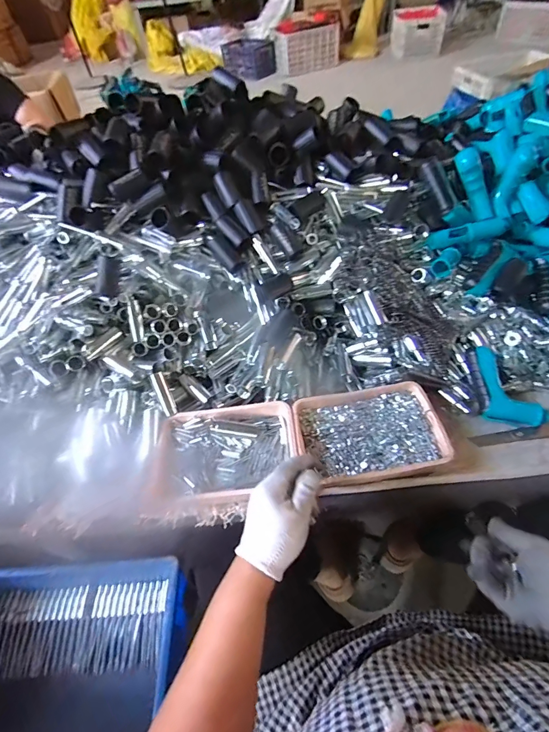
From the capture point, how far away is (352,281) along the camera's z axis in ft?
2.09

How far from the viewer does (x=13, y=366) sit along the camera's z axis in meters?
0.58

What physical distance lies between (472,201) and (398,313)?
0.28 meters

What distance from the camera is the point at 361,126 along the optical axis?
0.71 meters

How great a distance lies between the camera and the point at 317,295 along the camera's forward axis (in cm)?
65.2

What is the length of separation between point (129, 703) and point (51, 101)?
98.53 inches

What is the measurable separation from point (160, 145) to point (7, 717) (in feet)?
3.26

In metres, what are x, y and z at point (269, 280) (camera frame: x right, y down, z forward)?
(-0.009, -0.150, 0.650)

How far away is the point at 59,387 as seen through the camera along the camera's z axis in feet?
1.85

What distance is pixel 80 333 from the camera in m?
0.56

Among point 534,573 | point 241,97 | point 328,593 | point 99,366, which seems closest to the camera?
point 534,573

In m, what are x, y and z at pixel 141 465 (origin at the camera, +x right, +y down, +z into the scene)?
(-0.193, 0.145, 0.539)

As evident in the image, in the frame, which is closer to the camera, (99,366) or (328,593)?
(99,366)

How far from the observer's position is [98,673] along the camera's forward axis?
647 mm

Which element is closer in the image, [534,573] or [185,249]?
[534,573]

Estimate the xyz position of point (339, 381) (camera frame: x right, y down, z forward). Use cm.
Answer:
(10.8, 2.6, 61.5)

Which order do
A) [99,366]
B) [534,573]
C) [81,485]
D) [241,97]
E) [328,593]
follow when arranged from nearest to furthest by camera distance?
[534,573], [81,485], [99,366], [241,97], [328,593]

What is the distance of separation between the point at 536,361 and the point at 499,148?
400 millimetres

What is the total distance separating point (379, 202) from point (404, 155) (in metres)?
0.12

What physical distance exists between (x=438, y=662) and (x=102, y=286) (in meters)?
0.62

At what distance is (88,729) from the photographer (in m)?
0.63

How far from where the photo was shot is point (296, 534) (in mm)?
367

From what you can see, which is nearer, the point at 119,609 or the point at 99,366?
the point at 99,366
